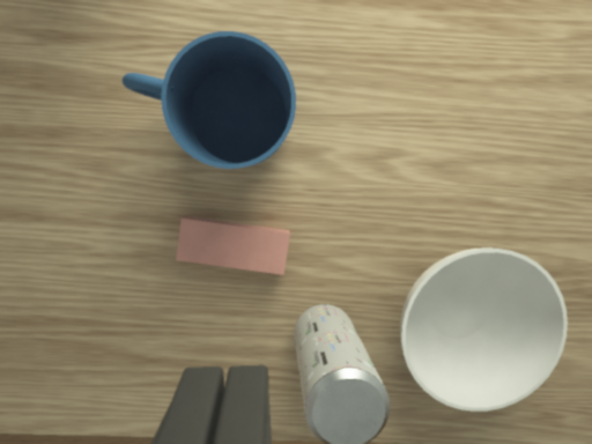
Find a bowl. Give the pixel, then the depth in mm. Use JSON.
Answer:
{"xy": [483, 328], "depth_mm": 412}

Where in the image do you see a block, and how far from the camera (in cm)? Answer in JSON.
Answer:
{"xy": [232, 245], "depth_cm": 37.4}

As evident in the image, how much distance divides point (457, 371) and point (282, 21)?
0.336 metres

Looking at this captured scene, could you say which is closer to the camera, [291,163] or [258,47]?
[258,47]

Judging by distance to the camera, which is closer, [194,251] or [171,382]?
[194,251]

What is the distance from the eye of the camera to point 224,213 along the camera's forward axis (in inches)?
15.31

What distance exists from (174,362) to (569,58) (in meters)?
0.436

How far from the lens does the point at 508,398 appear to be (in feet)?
1.217

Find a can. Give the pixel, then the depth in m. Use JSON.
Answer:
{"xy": [338, 378], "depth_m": 0.273}

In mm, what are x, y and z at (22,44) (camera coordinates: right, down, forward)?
(-219, -142, 362)

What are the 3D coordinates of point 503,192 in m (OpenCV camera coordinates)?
(0.184, -0.026, 0.401)

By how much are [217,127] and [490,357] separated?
0.313 meters

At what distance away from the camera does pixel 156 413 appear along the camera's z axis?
0.409 meters

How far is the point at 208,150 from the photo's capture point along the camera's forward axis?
37.7cm

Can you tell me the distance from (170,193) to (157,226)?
0.030 m

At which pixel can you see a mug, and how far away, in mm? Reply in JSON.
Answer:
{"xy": [224, 98], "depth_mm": 372}

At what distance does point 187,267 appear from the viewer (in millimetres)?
393

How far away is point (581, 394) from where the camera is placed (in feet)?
1.416

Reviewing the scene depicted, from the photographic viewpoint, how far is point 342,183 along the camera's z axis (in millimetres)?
391

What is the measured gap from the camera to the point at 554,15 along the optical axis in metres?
0.383
